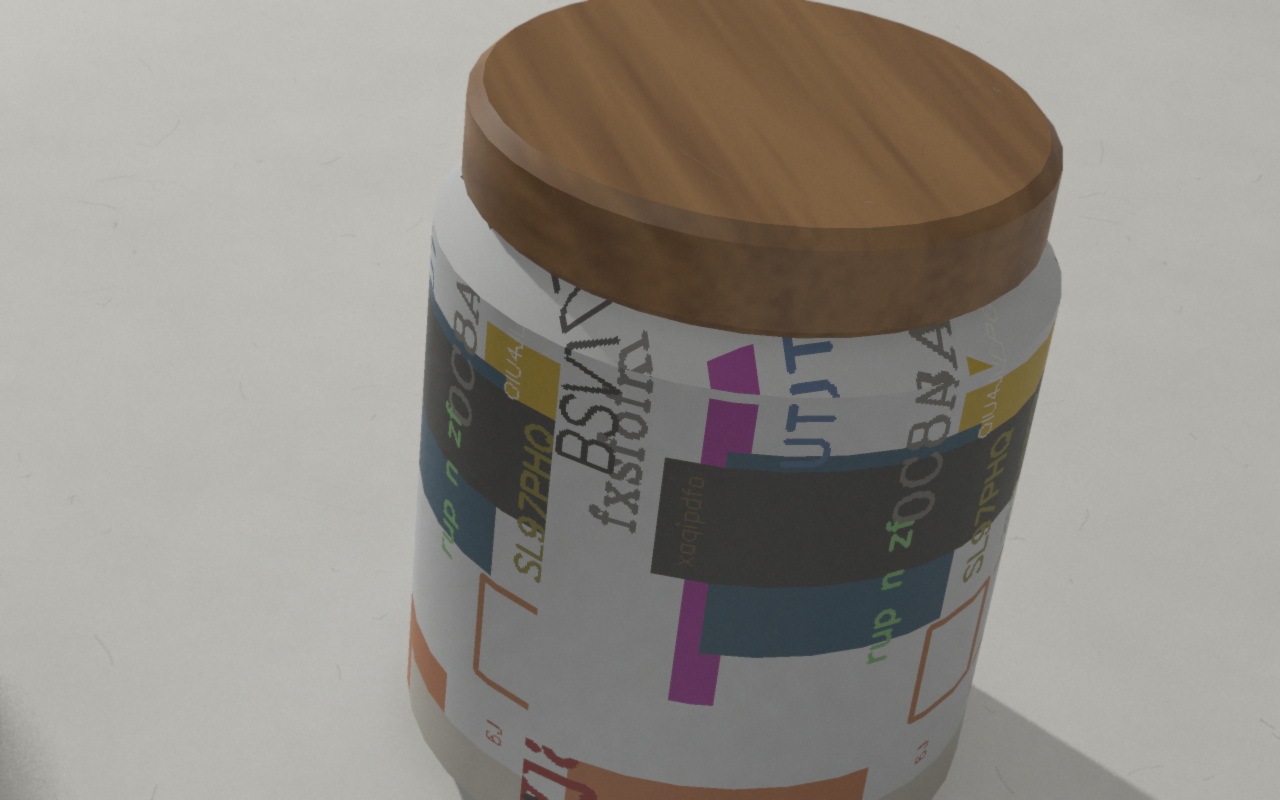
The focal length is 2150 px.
viewer distance to the jar @ <723, 402>: 25.6cm.
the spot at pixel <526, 130> depth (from camera): 26.5cm.
estimated 3D distance, the spot at pixel <740, 65> to the jar @ <723, 402>: 5.6cm.
the spot at pixel <1012, 522> / the spot at pixel <526, 130> distance: 16.0cm.
